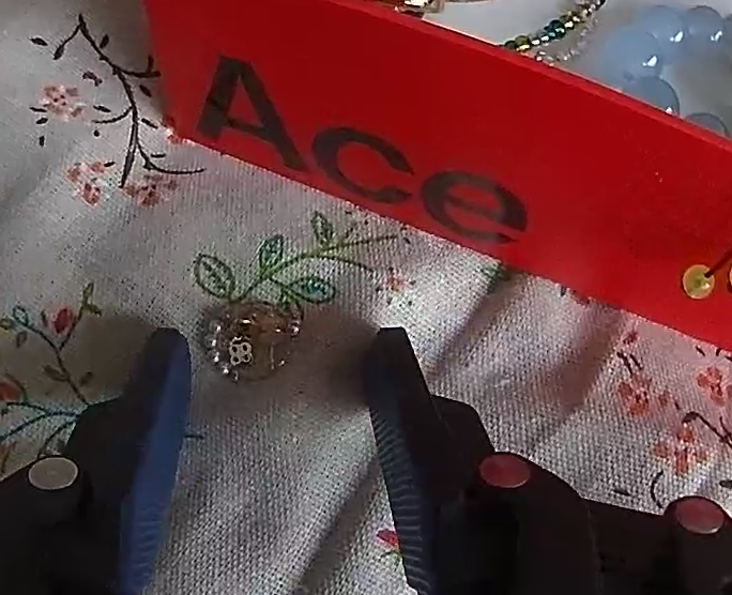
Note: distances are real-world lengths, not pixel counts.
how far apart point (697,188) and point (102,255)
11.2 cm

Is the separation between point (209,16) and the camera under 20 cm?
yes

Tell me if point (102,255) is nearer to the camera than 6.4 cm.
no

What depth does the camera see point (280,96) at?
11.7 cm

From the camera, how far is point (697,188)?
9.4 cm

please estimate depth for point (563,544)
7.2 cm

